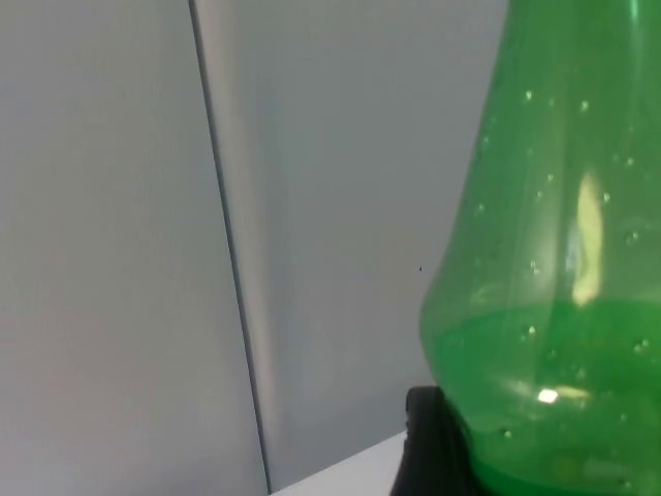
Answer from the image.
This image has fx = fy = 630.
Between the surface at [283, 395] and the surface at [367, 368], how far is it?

55 millimeters

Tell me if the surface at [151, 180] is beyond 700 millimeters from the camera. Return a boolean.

False

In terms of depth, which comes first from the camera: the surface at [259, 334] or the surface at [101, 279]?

The surface at [101, 279]

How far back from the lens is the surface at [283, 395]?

342 millimeters

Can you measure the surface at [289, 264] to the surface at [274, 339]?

41 millimeters

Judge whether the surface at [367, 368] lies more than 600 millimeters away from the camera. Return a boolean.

False

